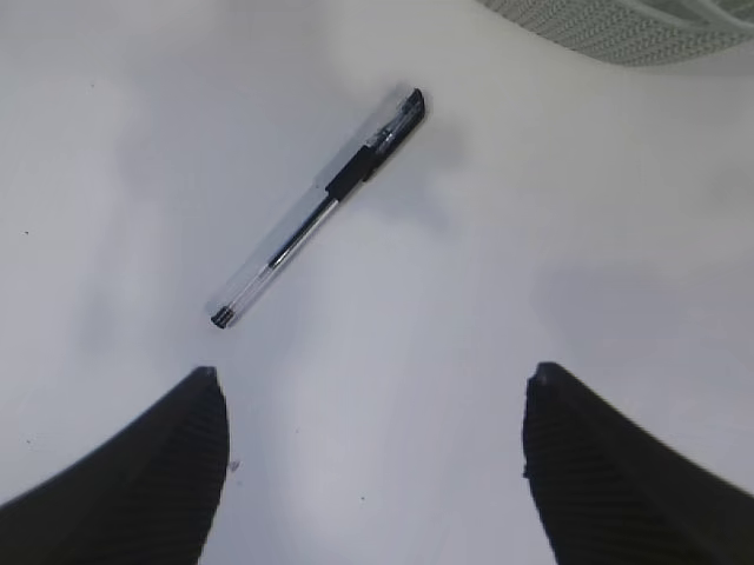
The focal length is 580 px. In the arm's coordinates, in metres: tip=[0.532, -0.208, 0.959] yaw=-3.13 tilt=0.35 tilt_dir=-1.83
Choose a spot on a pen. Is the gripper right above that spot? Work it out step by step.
Pen: at (381, 146)
Going straight down, the gripper lands at: (334, 283)
Error right in the picture ~ 0.023 m
Error up in the picture ~ 0.068 m
Picture right, in the arm's axes = (cos(yaw), sin(yaw)) = (cos(-3.13), sin(-3.13)) = (-1.000, -0.012)
Picture up, in the arm's axes = (-sin(yaw), cos(yaw)) = (0.012, -1.000)
Move = error right * picture right + error up * picture up = 0.023 * (-1.000, -0.012) + 0.068 * (0.012, -1.000) = (-0.022, -0.068) m
New position = tip + move = (0.532, -0.208) + (-0.022, -0.068) = (0.510, -0.276) m
Distance to move = sqrt((-0.022)**2 + (-0.068)**2) = 0.071 m
Lined up (within 0.02 m)? 0.071 >= 0.02, so no
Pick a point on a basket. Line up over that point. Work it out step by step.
Basket: at (621, 32)
Going straight down, the gripper lands at: (334, 283)
Error right in the picture ~ 0.121 m
Error up in the picture ~ 0.112 m
Picture right, in the arm's axes = (cos(yaw), sin(yaw)) = (cos(-3.13), sin(-3.13)) = (-1.000, -0.012)
Picture up, in the arm's axes = (-sin(yaw), cos(yaw)) = (0.012, -1.000)
Move = error right * picture right + error up * picture up = 0.121 * (-1.000, -0.012) + 0.112 * (0.012, -1.000) = (-0.120, -0.113) m
New position = tip + move = (0.532, -0.208) + (-0.120, -0.113) = (0.412, -0.321) m
Distance to move = sqrt((-0.120)**2 + (-0.113)**2) = 0.165 m
Already lined up (within 0.02 m)? 0.165 >= 0.02, so no
